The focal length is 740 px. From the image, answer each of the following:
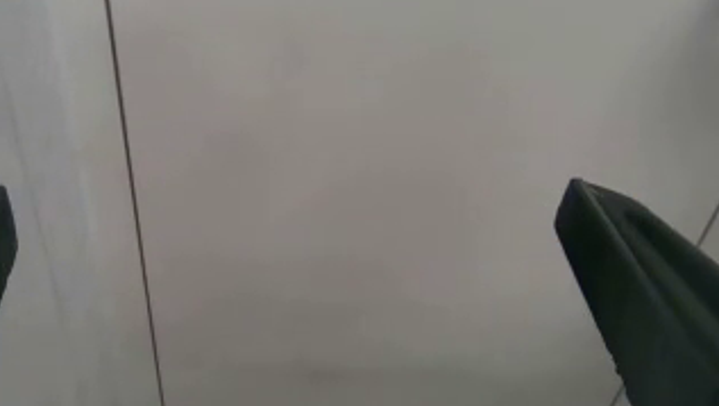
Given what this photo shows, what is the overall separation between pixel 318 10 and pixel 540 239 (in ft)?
0.790

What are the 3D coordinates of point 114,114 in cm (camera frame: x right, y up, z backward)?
(-14.8, 5.4, -42.9)

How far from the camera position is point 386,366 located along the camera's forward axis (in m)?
0.624

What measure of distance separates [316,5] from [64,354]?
250 mm

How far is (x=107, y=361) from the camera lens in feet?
1.764

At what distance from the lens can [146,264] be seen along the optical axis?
0.514 m

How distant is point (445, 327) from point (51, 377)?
0.318 meters

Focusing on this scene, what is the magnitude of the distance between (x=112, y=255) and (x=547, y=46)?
31.2cm

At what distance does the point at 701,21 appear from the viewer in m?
0.445

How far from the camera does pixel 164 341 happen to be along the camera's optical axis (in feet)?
1.879

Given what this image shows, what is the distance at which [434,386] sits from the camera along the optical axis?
25.61 inches

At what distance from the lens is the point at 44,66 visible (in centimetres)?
36.6

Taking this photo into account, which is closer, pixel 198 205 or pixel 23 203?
pixel 23 203

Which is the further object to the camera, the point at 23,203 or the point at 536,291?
the point at 536,291

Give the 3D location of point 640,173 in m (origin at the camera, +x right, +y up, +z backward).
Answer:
(0.179, 0.018, -0.514)

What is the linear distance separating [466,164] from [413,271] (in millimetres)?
99

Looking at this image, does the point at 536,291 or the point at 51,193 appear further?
the point at 536,291

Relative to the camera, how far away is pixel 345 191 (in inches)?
19.44

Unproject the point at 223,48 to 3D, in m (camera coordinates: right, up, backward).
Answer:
(-0.077, 0.087, -0.412)

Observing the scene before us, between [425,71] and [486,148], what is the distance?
7.4cm

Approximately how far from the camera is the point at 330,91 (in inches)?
17.33
